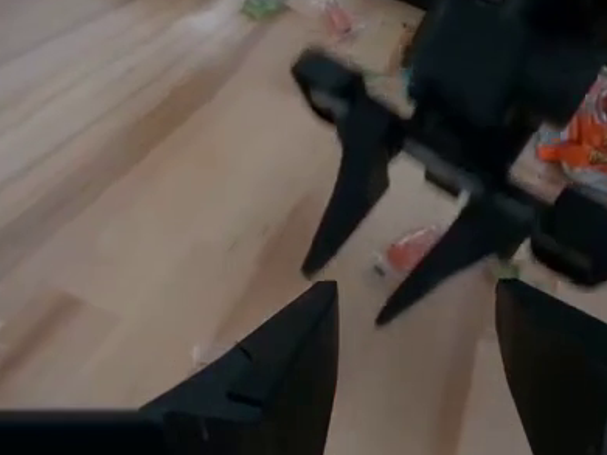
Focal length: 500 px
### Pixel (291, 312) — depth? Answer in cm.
8.9 centimeters.

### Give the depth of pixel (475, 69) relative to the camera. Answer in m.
0.180 meters.

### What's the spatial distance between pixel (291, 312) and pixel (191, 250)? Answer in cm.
23.1 centimeters.

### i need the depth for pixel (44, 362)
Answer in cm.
25.6 centimeters.

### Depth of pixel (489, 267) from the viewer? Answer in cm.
33.0 centimeters.

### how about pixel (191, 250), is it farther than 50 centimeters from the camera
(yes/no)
No.

